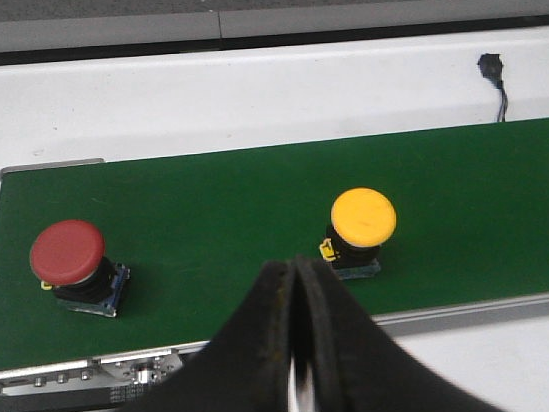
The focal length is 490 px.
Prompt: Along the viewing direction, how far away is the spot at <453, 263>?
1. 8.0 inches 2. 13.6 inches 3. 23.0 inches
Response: 2

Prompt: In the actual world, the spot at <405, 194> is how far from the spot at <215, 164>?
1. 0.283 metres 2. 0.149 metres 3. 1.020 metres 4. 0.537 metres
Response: 2

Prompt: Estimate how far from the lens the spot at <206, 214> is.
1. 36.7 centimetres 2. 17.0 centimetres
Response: 1

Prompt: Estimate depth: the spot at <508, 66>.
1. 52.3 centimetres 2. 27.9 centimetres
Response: 1

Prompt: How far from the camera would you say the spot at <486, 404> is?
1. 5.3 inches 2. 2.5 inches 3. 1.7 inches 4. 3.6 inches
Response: 2

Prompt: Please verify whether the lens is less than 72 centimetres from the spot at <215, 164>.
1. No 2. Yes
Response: 2

